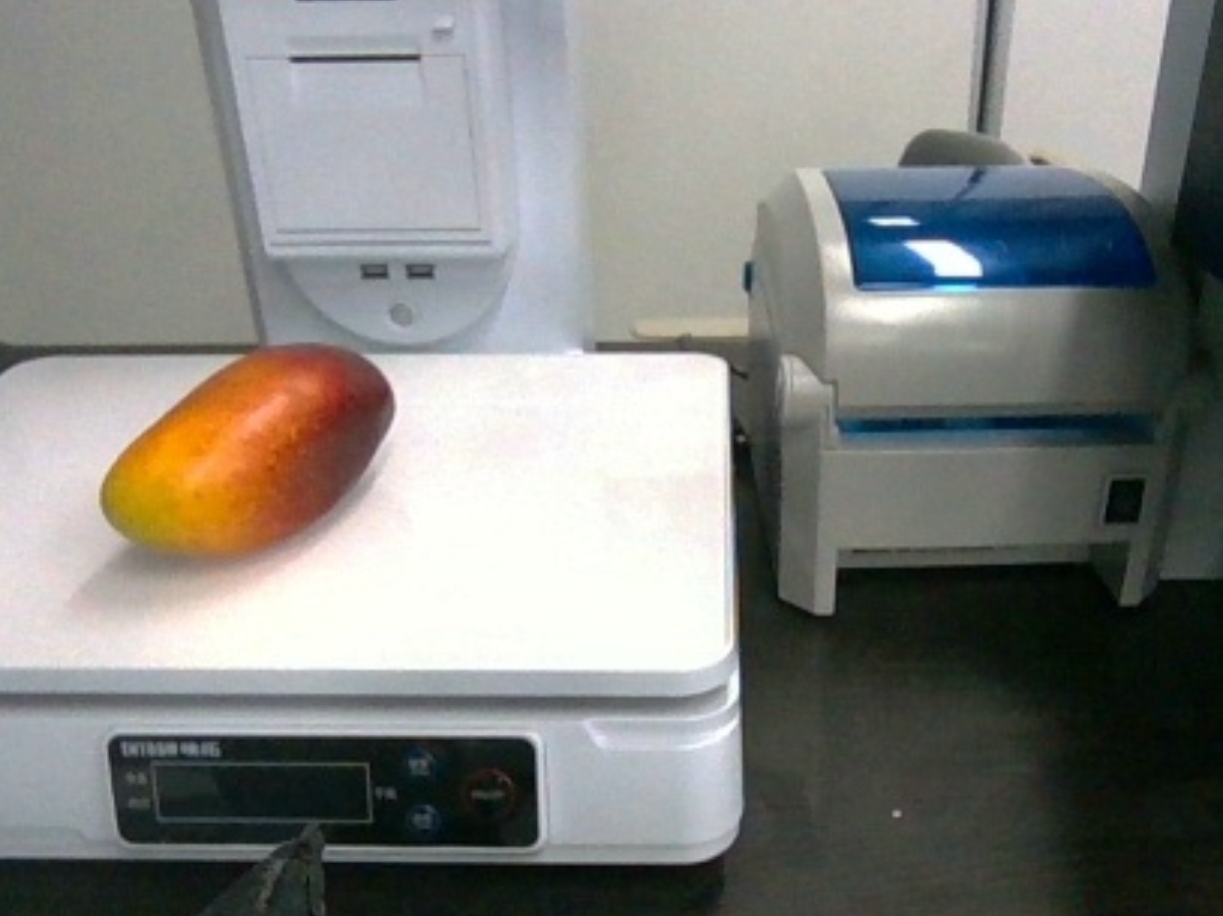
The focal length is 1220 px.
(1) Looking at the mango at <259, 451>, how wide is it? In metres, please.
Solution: 0.060 metres
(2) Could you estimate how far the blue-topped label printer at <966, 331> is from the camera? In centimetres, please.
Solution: 50.2 centimetres
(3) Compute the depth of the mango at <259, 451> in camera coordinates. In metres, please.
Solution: 0.400 metres
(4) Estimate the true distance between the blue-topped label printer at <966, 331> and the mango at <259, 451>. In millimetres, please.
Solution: 283 millimetres
